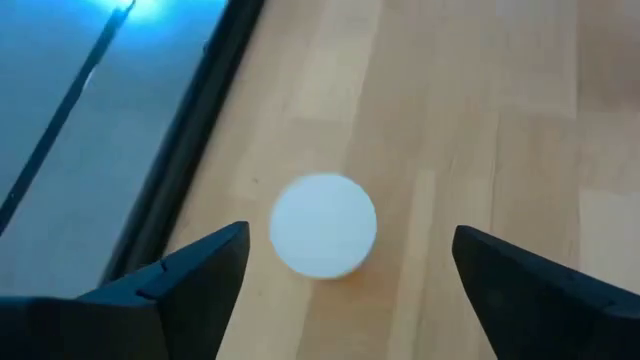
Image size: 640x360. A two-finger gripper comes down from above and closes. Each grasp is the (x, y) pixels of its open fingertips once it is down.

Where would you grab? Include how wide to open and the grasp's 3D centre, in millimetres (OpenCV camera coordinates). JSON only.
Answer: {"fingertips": [[271, 271], [389, 205]], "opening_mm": 66, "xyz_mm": [4, 27, 159]}

